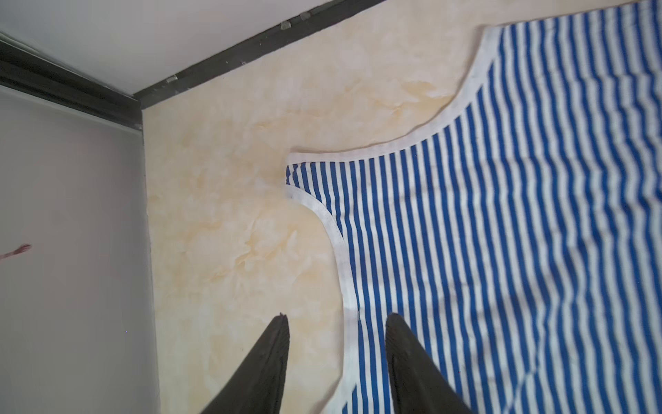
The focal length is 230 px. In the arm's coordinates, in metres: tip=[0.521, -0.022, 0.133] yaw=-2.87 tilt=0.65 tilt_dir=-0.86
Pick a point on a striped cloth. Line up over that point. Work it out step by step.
Striped cloth: at (493, 220)
Spot straight below the gripper: (373, 274)
Offset right in the picture ≈ 0.097 m
Offset up in the picture ≈ 0.044 m
Picture right, in the arm's axes = (cos(yaw), sin(yaw)) = (cos(-2.87), sin(-2.87)) = (-0.963, -0.268)
Picture up, in the arm's axes = (-sin(yaw), cos(yaw)) = (0.268, -0.963)
Move = offset right · picture right + offset up · picture up = 0.097 · (-0.963, -0.268) + 0.044 · (0.268, -0.963) = (-0.082, -0.068) m
Target = tip + move = (0.521, -0.022) + (-0.082, -0.068) = (0.439, -0.090) m
Distance to move = √((-0.082)² + (-0.068)²) = 0.107 m
Lined up before moving (within 0.02 m)? 0.107 ≥ 0.02, so no
